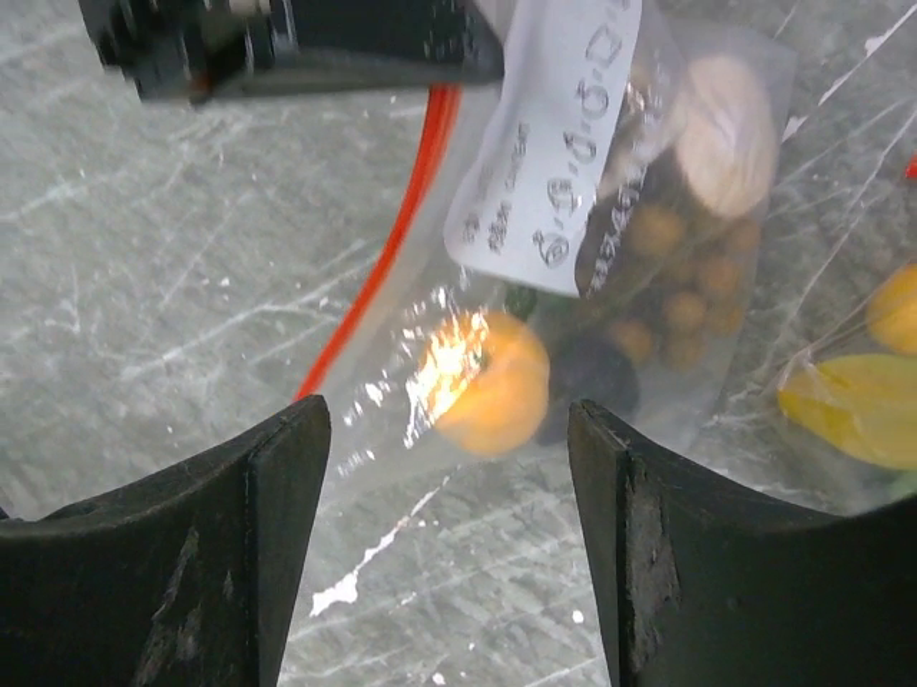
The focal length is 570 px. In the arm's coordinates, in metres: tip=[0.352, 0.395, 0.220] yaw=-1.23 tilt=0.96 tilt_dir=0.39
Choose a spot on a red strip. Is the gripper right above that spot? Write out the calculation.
Red strip: pixel (444, 99)
Going straight down, the gripper lands at: (487, 390)
Offset right in the image ≈ -0.006 m
Offset up in the image ≈ 0.089 m
Image right, in the arm's axes = (cos(yaw), sin(yaw)) = (cos(-1.23), sin(-1.23)) = (0.334, -0.942)
Image up, in the arm's axes = (-sin(yaw), cos(yaw)) = (0.942, 0.334)
Move = offset right × image right + offset up × image up = -0.006 × (0.334, -0.942) + 0.089 × (0.942, 0.334) = (0.082, 0.035) m
Target = tip + move = (0.352, 0.395) + (0.082, 0.035) = (0.434, 0.430) m
Distance to move = √(0.082² + 0.035²) = 0.089 m
Lined up (within 0.02 m)? 0.089 ≥ 0.02, so no
